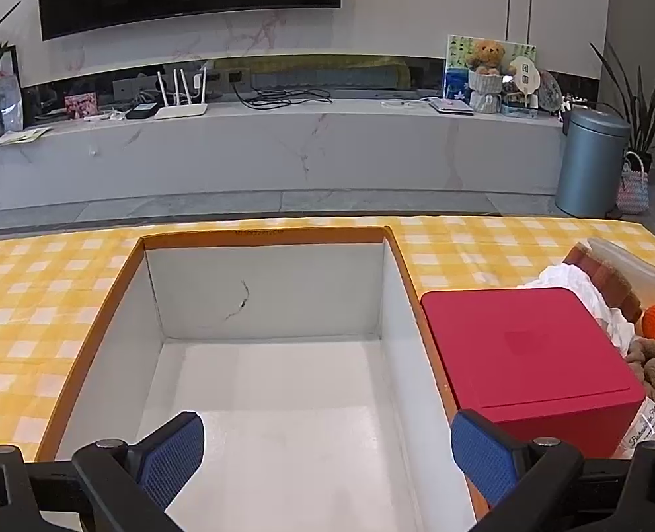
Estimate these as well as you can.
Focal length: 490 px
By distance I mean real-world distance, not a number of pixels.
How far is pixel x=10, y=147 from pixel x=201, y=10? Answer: 91.5cm
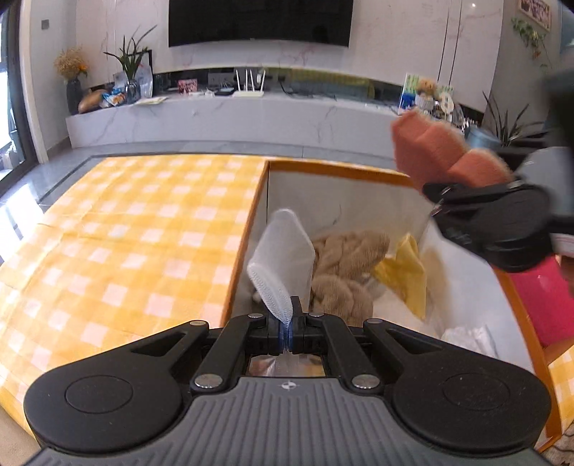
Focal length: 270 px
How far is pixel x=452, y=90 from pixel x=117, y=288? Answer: 209.7cm
